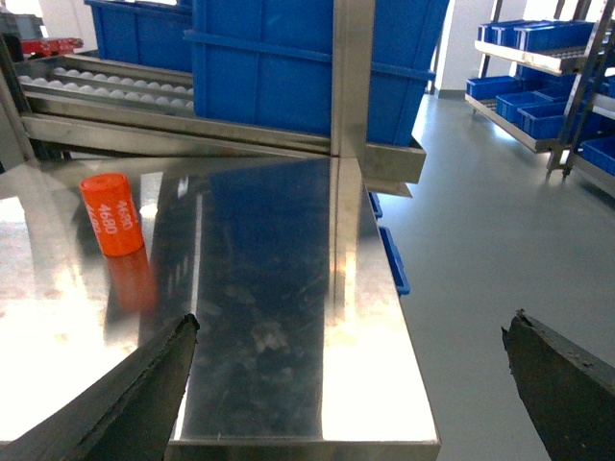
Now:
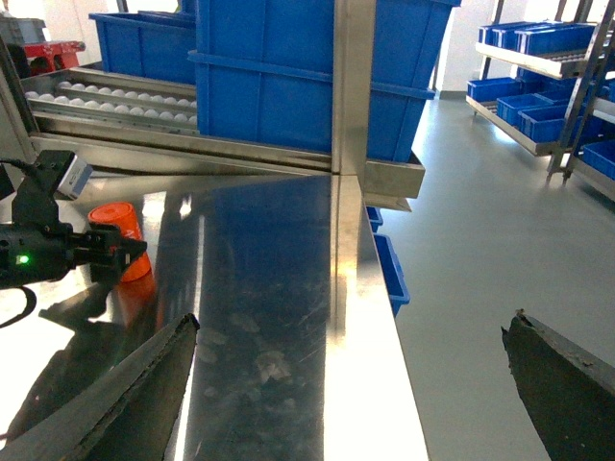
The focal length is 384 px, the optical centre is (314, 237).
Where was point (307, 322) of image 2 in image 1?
[305, 294]
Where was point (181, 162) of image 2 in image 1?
[177, 144]
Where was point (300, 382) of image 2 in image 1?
[298, 352]
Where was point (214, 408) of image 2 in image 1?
[207, 377]
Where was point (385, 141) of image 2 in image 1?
[385, 124]
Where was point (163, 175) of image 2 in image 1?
[159, 157]
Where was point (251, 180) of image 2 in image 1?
[248, 162]
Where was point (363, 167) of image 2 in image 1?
[363, 150]
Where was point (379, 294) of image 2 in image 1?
[380, 268]
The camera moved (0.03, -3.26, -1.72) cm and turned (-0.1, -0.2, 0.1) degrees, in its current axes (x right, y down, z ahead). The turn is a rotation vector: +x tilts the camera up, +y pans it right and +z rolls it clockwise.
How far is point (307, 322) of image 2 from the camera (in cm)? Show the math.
In image 1: (305, 294)
Lens distortion: small
Corrected for the turn = (305, 294) rotated by (0.1, 0.2, -0.1) degrees = (306, 293)
Parallax in y = 293 - 322 = -29 px
Pixels from centre = 293 - 237 = 56 px
Depth = (focal length * move down - pixels from centre * move ahead) / parallax = (384 * (-3.26) - 56 * (-1.72)) / (-29) = (-1251.84 - (-96.32)) / (-29) = -1155.52 / (-29) = 39.8 cm
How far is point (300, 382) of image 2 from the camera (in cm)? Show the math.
In image 1: (298, 352)
Lens distortion: small
Corrected for the turn = (298, 352) rotated by (0.1, 0.2, -0.1) degrees = (300, 351)
Parallax in y = 351 - 382 = -31 px
Pixels from centre = 351 - 237 = 114 px
Depth = (focal length * move down - pixels from centre * move ahead) / parallax = (384 * (-3.26) - 114 * (-1.72)) / (-31) = (-1251.84 - (-196.08)) / (-31) = -1055.76 / (-31) = 34.1 cm
